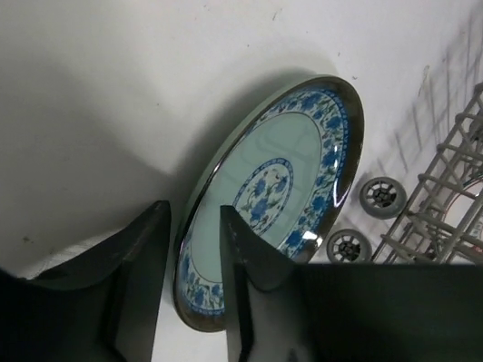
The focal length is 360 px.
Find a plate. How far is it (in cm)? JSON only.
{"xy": [285, 167], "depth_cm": 19.5}
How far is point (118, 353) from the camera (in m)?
0.071
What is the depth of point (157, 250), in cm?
12.0
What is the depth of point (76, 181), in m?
0.117
